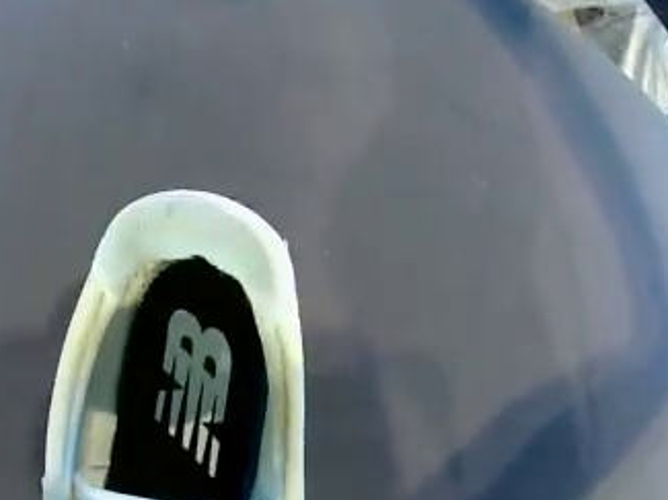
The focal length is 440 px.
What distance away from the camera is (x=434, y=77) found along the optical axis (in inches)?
11.42

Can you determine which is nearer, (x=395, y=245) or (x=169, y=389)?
(x=169, y=389)

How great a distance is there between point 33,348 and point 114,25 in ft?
0.651

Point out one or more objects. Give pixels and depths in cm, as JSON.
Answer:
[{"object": "black insole", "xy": [190, 387], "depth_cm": 14.7}]

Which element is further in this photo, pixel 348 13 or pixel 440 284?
pixel 348 13

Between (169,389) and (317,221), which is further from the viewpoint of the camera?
(317,221)

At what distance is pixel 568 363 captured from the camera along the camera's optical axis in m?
0.277

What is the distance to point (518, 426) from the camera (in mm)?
249

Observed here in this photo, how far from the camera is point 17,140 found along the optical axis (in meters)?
0.184

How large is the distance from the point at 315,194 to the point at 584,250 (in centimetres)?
22.7

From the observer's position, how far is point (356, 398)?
21.3cm

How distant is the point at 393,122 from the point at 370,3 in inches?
4.37

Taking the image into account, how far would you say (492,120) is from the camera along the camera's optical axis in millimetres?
300

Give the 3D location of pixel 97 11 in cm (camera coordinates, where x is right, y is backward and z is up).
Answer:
(-13.2, -22.0, 16.4)

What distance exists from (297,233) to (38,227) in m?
0.131

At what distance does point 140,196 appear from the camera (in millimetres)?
199

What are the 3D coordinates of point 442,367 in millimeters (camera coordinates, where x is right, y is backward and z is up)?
(64, -235, -62)

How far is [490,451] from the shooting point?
0.777 feet
